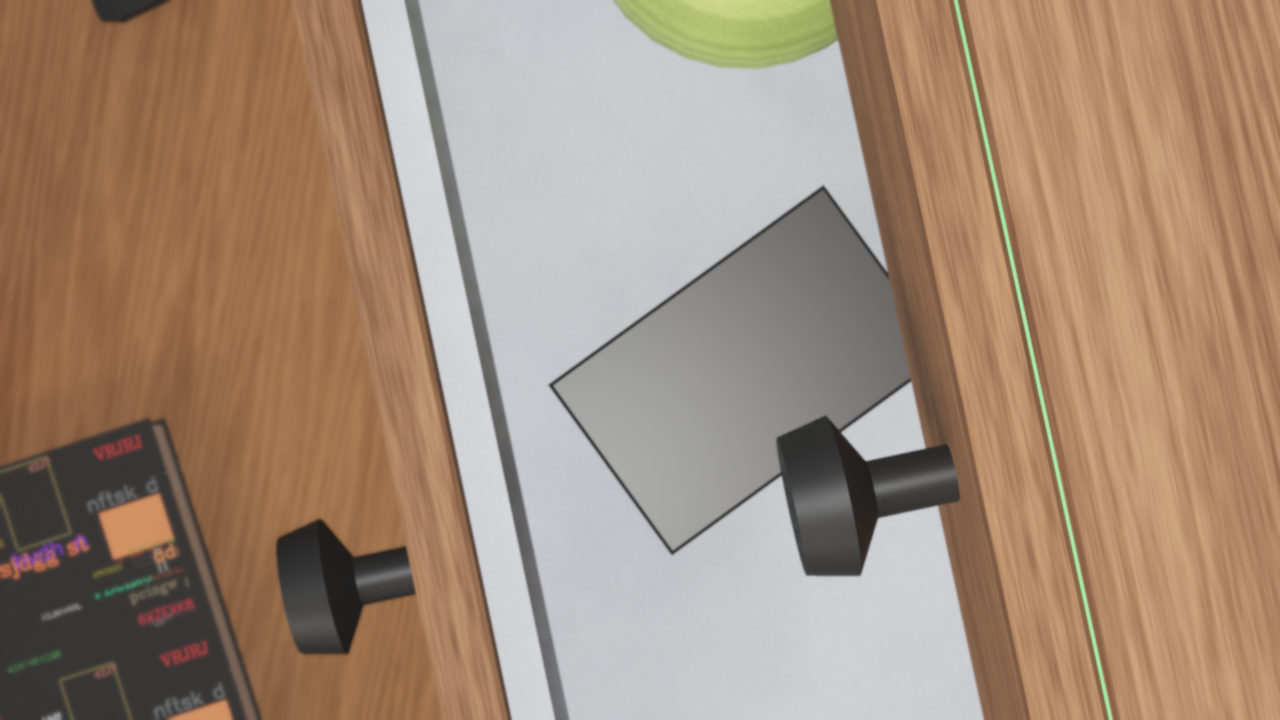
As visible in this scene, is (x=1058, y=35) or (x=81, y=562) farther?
(x=81, y=562)

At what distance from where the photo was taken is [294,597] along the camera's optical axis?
19.74 inches

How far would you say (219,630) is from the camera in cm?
78.2

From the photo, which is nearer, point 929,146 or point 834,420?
point 929,146

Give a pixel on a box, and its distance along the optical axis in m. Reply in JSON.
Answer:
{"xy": [740, 369], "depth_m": 0.517}

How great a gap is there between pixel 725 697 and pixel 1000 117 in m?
0.19

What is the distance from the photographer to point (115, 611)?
0.77 m

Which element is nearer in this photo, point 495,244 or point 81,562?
point 495,244

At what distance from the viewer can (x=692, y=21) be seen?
0.50 meters

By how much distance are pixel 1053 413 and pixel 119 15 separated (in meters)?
0.47

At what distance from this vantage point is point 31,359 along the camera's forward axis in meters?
0.80

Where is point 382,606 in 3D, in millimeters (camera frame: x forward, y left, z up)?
(798, 80, -77)

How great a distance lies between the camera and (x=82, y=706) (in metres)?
0.77

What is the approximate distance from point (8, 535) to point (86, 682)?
5.0 cm

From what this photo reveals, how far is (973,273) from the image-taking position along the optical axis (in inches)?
15.78

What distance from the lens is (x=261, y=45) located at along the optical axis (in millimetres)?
802

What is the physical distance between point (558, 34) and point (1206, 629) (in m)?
0.22

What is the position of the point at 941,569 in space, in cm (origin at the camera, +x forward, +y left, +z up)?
(54.7, -6.4, -4.5)
